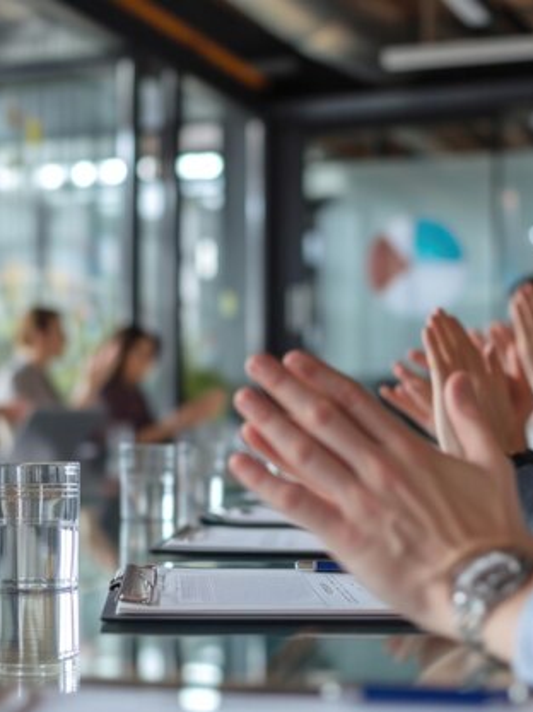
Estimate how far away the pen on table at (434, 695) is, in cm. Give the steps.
Edges: (360, 692), (508, 696)
Physical size: about 8.6 cm
Size in pixels = sqrt((508 - 360)^2 + (696 - 692)^2) = 148 px
Focal length: about 1280 px
Depth = focal length * physical size / size in pixels = 1280 * 8.6 / 148 = 74.4 cm
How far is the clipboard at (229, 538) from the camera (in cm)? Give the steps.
Edges: (153, 546), (325, 548)
Physical size: about 21.3 cm
Size in pixels = sqrt((325 - 153)^2 + (548 - 546)^2) = 172 px
Depth = focal length * physical size / size in pixels = 1280 * 21.3 / 172 = 158.5 cm
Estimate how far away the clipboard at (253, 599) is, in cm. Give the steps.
Edges: (102, 618), (403, 618)
Physical size: about 25.4 cm
Size in pixels = 403 - 102 = 301 px
Depth = focal length * physical size / size in pixels = 1280 * 25.4 / 301 = 108.0 cm
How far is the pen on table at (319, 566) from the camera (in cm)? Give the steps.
Edges: (294, 565), (341, 567)
Physical size: about 4.8 cm
Size in pixels = sqrt((341 - 294)^2 + (567 - 565)^2) = 47 px
Depth = focal length * physical size / size in pixels = 1280 * 4.8 / 47 = 130.7 cm
